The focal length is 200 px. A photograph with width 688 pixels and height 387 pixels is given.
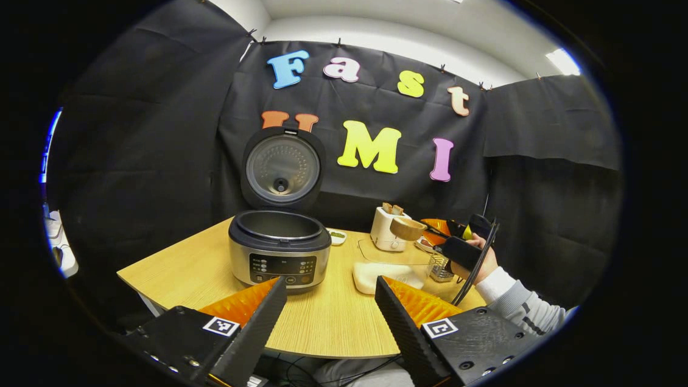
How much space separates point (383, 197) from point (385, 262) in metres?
0.500

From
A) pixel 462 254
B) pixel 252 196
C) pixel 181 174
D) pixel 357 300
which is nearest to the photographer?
pixel 462 254

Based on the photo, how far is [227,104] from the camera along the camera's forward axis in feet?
2.832

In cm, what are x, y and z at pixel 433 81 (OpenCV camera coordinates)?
(61.2, -85.1, 100.0)

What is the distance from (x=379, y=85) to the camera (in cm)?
99.3

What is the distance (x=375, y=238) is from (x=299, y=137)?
21.59 inches

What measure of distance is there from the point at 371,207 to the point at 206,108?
1.109 meters

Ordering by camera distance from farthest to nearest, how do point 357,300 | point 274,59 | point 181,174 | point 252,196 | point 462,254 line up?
1. point 274,59
2. point 181,174
3. point 252,196
4. point 357,300
5. point 462,254

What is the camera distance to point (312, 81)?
940 millimetres

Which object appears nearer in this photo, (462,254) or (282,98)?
(462,254)

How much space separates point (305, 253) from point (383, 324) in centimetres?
23.3

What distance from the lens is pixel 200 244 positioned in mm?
463

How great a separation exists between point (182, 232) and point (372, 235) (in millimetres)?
996

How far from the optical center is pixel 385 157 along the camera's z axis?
1046mm

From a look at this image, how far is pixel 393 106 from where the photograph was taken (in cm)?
102.3

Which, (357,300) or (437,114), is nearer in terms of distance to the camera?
(357,300)

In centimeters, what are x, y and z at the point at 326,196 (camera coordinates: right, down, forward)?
(-9.1, 2.0, 102.6)

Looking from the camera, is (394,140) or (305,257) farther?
(394,140)

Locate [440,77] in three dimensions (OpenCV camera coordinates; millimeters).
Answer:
(676, -908, 990)

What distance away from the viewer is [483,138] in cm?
99.1

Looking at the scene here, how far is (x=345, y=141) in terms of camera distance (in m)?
1.016

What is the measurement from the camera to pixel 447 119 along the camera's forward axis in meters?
1.010

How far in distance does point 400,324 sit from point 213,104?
1204 millimetres
